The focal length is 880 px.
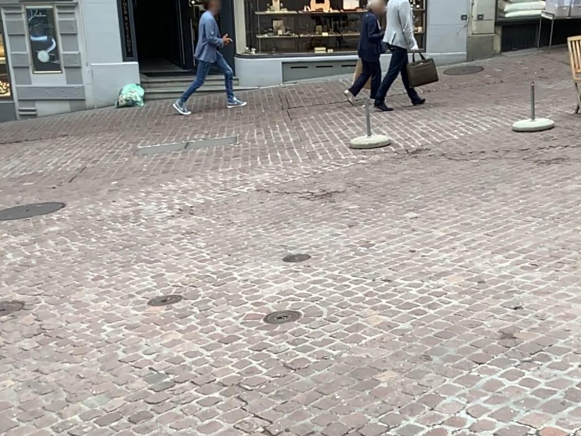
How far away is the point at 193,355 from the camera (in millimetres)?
4169

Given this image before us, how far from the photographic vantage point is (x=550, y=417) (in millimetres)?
3049

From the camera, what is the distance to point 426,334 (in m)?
4.02

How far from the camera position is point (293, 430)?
3.27 meters

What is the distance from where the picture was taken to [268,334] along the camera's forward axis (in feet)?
14.1

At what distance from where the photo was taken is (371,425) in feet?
10.5

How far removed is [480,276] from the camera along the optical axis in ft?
15.6

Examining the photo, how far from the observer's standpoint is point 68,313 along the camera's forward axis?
5046mm

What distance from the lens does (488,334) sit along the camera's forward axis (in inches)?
154
